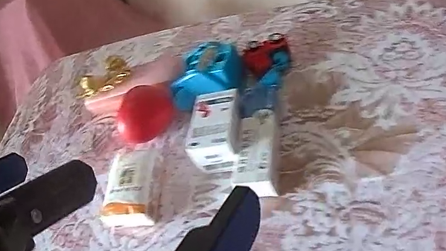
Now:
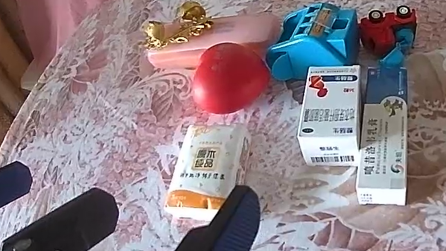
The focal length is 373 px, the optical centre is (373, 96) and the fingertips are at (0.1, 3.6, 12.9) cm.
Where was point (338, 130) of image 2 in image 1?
[215, 140]
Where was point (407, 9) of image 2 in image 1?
[279, 36]
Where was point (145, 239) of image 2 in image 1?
[92, 248]
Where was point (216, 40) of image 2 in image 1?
[133, 84]
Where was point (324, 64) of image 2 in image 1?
[210, 91]
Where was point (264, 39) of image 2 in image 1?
[168, 78]
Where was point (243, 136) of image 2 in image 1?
[155, 157]
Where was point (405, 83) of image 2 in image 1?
[276, 97]
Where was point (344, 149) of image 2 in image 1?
[224, 156]
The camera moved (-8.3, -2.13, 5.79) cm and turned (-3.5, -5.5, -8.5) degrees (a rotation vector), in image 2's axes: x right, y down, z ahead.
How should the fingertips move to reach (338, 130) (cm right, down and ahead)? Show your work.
In image 1: (215, 140)
Lens distortion: too large to triangulate
Depth ≈ 24.8 cm
Right of the camera = (x - centre x) * depth / focal length = (338 - 373) * 24.8 / 373 = -2.3 cm
Down from the camera = (y - centre y) * depth / focal length = (130 - 96) * 24.8 / 373 = 2.3 cm
From the fingertips = (right, down, depth) - fingertips = (-2.3, 2.3, 24.8) - (0.1, 3.6, 12.9) = (-2.4, -1.3, 11.9) cm
Between the fingers? no
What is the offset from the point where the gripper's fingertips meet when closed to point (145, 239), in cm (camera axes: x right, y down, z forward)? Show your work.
In image 1: (92, 248)
Lens distortion: too large to triangulate
Depth ≈ 23.3 cm
Right of the camera ≈ -17.6 cm
Down from the camera ≈ 11.2 cm
From the fingertips = (right, down, depth) - fingertips = (-17.6, 11.2, 23.3) - (0.1, 3.6, 12.9) = (-17.7, 7.6, 10.4) cm
Between the fingers? no
